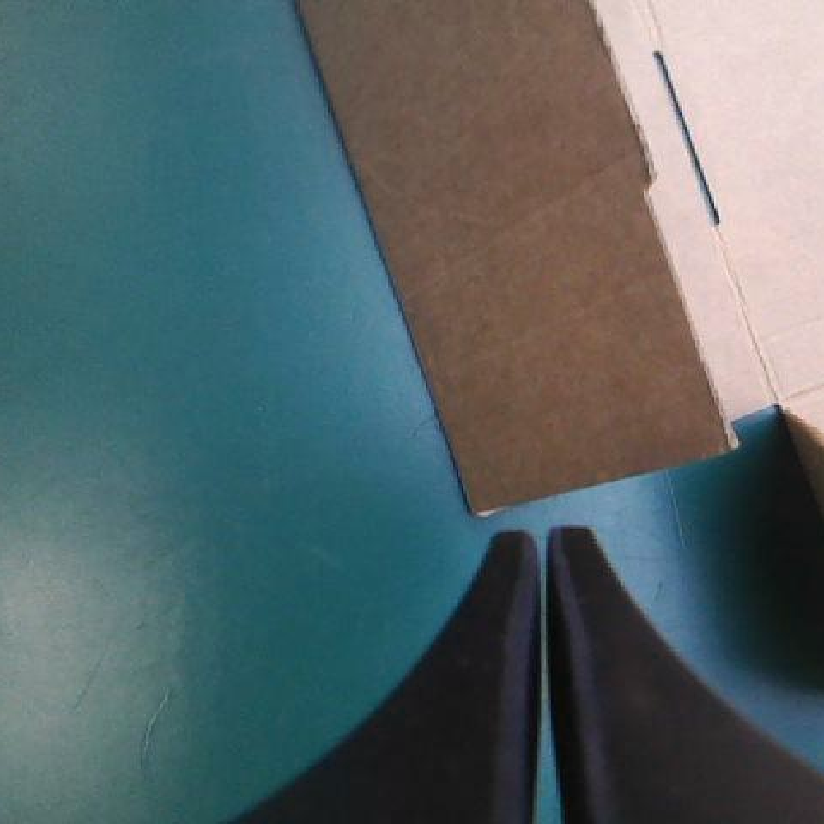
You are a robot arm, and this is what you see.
Would nudging the fine scratch at (148,737) a little to the left in the camera's view make the gap between the fine scratch at (148,737) and the gripper smaller or larger? Format: JSON
Answer: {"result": "larger"}
Would panning the wrist camera slightly left bring the fine scratch at (148,737) nearer the image centre? Format: JSON
Answer: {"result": "yes"}
